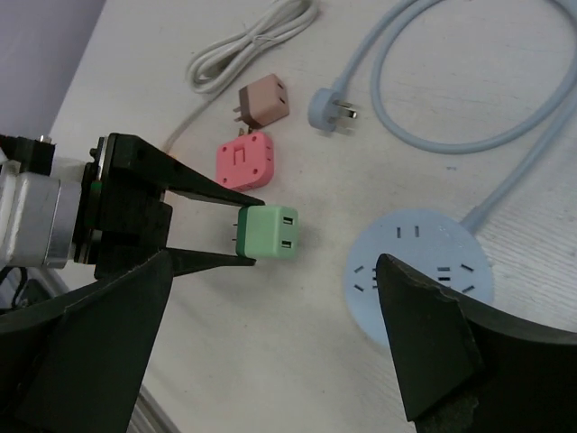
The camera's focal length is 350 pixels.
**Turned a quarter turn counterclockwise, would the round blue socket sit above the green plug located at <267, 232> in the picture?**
yes

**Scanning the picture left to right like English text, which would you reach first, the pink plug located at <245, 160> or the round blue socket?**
the pink plug

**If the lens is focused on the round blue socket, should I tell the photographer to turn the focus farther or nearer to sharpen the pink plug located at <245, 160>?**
farther

